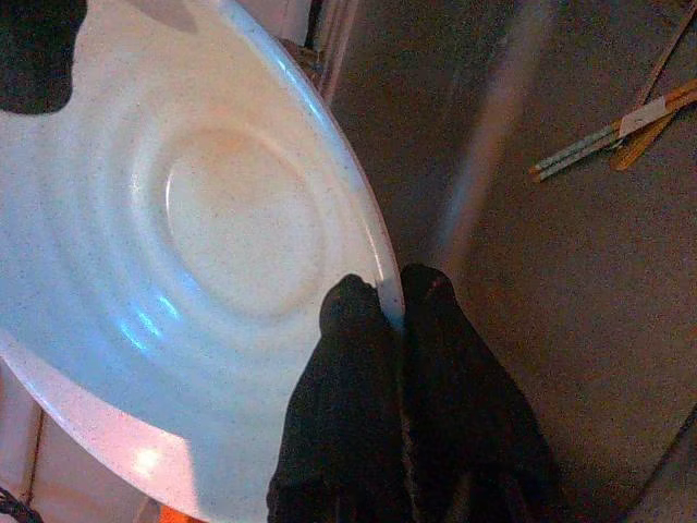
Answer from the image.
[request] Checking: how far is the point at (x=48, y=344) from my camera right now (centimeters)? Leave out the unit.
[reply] 16.9
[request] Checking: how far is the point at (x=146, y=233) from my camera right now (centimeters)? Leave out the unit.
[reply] 16.2
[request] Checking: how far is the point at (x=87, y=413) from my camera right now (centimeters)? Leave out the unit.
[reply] 17.0
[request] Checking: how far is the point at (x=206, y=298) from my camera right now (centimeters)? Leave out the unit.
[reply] 16.5
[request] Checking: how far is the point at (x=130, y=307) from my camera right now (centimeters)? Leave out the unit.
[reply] 17.3
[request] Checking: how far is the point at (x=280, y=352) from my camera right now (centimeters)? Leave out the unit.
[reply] 15.1
